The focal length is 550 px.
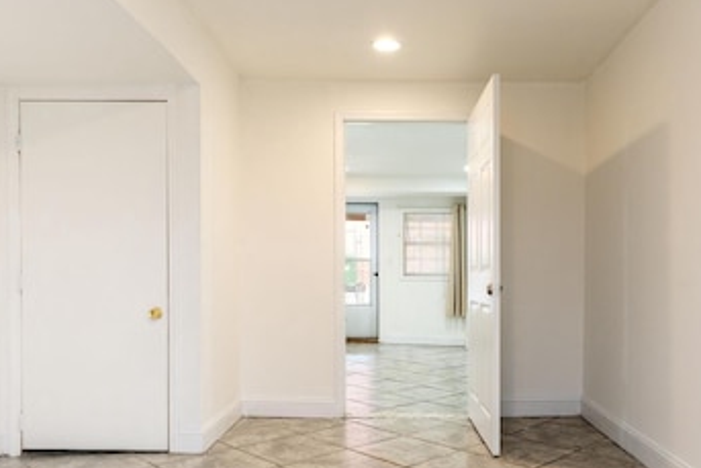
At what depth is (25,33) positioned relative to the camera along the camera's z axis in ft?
9.18

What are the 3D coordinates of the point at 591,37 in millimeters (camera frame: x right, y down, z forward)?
(1477, -1181, 3285)

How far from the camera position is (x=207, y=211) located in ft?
11.7

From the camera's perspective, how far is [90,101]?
11.5ft

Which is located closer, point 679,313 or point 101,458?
point 679,313

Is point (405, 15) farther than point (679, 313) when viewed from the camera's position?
Yes

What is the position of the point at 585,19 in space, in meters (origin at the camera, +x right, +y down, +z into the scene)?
(1.34, -1.20, 3.07)

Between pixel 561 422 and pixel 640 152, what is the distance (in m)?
1.94

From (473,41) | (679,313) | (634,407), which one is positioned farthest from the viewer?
(473,41)

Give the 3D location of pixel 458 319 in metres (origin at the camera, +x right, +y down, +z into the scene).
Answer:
(1.73, 1.36, 8.40)

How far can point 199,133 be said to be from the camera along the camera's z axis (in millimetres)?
3449

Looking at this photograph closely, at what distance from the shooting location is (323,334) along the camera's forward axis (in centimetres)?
407

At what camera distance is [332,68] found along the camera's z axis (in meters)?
3.99

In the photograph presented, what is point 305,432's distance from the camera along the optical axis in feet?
12.0

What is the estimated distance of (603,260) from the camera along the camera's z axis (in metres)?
3.48

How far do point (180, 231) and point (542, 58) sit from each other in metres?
2.53

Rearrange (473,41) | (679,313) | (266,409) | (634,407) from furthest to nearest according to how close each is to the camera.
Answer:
1. (266,409)
2. (473,41)
3. (634,407)
4. (679,313)

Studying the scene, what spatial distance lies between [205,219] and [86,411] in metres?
1.31

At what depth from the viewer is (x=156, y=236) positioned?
343cm

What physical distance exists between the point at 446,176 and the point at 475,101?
11.1 ft

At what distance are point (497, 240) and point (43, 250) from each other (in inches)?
103

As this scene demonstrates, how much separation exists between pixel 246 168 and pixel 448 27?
181cm

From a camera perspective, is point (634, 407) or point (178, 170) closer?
point (634, 407)
